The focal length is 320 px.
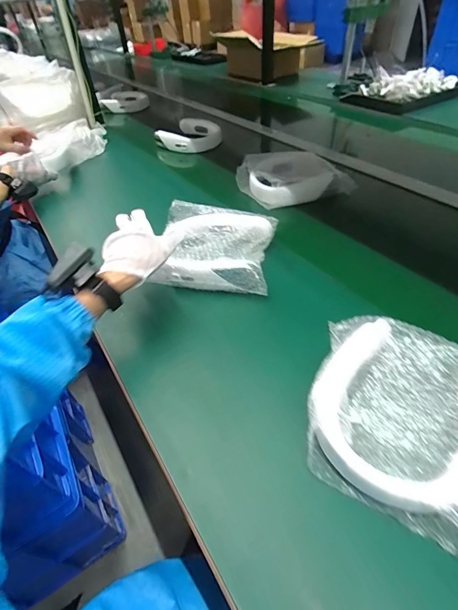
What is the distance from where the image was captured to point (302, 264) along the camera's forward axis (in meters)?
0.613

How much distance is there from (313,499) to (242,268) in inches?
17.59

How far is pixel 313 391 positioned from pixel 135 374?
36.5 centimetres

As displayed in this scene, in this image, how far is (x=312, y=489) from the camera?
60.7 centimetres

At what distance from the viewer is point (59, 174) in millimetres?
875

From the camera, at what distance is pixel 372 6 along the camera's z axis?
1119 millimetres

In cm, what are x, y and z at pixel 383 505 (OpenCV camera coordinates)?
(15.7, 20.4, 33.0)

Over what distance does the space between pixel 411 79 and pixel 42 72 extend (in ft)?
4.250

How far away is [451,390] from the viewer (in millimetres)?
376

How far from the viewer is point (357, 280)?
67.1 centimetres

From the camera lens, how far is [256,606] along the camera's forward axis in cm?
54.9

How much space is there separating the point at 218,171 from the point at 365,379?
0.946 meters

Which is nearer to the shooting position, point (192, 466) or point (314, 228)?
point (192, 466)

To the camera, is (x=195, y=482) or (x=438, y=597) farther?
(x=195, y=482)

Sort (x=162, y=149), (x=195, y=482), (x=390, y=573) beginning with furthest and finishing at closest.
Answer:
(x=162, y=149), (x=195, y=482), (x=390, y=573)

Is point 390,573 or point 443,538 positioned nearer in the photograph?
point 443,538

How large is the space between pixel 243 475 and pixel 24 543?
0.465 metres

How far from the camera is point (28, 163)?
2.669ft

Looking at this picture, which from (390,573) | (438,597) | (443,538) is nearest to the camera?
(443,538)

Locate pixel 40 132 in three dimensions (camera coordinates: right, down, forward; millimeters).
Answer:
(-622, -570, 1066)

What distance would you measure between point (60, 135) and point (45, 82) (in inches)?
5.96

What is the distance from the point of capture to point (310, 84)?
5.002 ft

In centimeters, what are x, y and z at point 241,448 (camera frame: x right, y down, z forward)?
(2.6, 29.2, 65.9)
